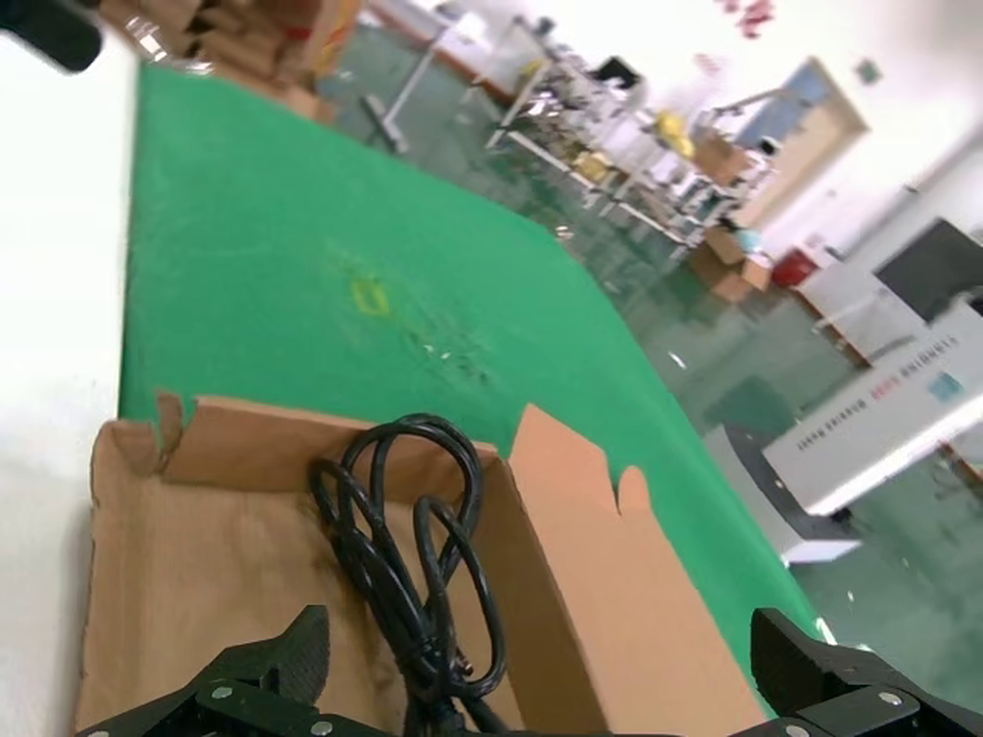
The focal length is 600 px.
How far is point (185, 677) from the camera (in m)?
0.23
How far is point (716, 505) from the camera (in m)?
0.61
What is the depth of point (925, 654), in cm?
268.0
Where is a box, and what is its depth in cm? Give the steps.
Pixel: (722, 160)
Edge pixels: (698, 140), (738, 174)
Apparent size = sqrt((738 - 698)^2 + (174 - 140)^2) = 52 px
Physical size ≈ 42.7 cm
Depth = focal length * physical size / apparent size = 600 * 42.7 / 52 = 492.7 cm
